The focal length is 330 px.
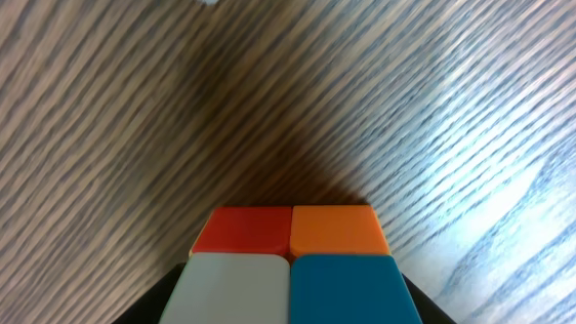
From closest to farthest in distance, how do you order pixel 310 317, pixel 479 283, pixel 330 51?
pixel 310 317 < pixel 330 51 < pixel 479 283

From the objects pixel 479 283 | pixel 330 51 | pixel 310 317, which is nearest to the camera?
pixel 310 317

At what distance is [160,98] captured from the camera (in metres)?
0.097

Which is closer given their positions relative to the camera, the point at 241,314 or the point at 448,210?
the point at 241,314

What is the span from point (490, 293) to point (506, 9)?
8.9 centimetres

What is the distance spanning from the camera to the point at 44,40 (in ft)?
0.308

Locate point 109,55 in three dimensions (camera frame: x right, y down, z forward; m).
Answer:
(-0.051, -0.030, 0.094)

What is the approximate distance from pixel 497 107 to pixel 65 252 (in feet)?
0.490

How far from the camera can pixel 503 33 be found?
0.271 feet

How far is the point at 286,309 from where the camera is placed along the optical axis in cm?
6.7

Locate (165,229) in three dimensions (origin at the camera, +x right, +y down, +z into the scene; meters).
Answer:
(-0.042, 0.023, 0.114)

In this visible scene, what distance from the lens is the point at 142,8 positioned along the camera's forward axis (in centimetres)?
8.8

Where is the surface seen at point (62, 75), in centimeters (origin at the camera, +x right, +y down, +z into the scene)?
(-6.6, -2.5, 9.7)

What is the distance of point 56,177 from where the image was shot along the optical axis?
11.0 centimetres

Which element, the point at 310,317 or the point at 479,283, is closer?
the point at 310,317

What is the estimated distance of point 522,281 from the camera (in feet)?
0.354

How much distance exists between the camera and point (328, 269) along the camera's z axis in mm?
76

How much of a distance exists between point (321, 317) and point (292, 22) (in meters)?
0.070

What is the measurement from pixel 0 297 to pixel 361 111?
0.509 ft

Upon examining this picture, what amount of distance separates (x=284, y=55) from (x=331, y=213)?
47 millimetres

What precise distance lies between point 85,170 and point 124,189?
0.014 m

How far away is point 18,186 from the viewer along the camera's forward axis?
11.2 cm
